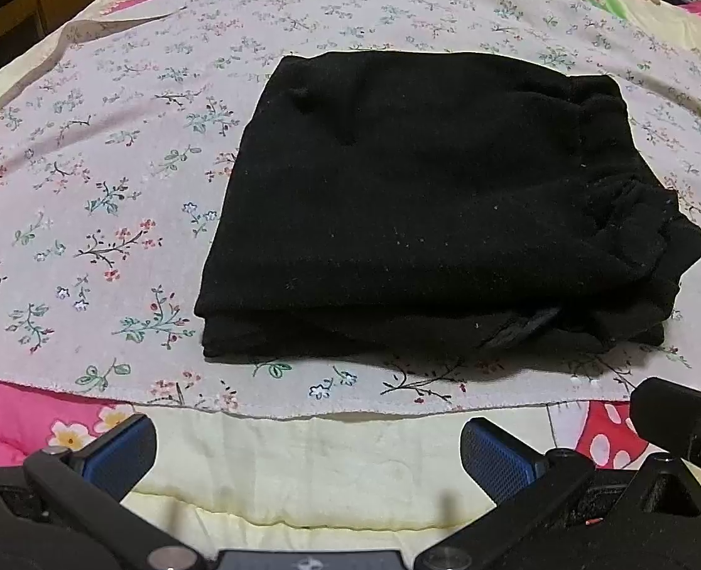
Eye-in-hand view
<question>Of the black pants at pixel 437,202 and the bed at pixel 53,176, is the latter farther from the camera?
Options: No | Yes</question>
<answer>Yes</answer>
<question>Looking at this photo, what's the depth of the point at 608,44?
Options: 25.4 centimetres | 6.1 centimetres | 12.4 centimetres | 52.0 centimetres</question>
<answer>52.0 centimetres</answer>
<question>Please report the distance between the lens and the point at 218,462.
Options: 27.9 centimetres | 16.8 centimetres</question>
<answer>16.8 centimetres</answer>
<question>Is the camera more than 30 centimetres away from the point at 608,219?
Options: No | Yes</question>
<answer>No</answer>
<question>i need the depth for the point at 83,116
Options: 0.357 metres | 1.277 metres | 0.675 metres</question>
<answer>0.357 metres</answer>
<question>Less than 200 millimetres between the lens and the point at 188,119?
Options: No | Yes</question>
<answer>No</answer>
